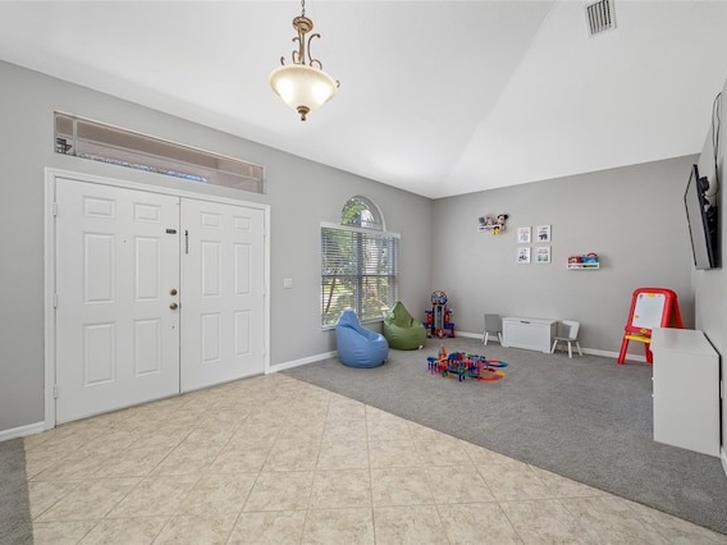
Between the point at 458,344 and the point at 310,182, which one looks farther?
the point at 458,344

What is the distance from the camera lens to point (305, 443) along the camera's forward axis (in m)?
2.55

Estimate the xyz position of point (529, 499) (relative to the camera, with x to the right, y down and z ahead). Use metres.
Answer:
(0.94, 1.29, 1.87)

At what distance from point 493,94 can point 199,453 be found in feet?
15.1

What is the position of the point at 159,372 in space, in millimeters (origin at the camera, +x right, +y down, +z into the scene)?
(-2043, 1010, 3444)

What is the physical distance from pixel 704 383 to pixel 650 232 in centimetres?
325

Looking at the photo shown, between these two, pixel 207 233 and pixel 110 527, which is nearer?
pixel 110 527

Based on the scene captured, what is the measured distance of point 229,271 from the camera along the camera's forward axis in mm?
3969

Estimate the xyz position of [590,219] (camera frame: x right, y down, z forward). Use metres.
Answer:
(3.59, -0.84, 5.17)

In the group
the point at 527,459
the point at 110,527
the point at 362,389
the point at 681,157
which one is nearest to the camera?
the point at 110,527

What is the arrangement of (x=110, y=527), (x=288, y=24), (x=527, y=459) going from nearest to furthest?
1. (x=110, y=527)
2. (x=527, y=459)
3. (x=288, y=24)

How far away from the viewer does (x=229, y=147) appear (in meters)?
3.95

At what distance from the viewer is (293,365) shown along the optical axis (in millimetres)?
4572

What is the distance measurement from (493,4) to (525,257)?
4.05m

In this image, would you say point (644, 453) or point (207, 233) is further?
point (207, 233)

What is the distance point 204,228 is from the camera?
374cm

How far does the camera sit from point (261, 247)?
13.9 feet

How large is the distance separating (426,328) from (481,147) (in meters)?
3.46

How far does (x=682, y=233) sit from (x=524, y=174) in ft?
7.48

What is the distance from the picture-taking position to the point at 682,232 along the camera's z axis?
4.47m

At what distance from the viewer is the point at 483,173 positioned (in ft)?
18.6

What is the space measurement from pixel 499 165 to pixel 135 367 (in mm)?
5526

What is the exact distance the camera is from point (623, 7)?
8.76 feet
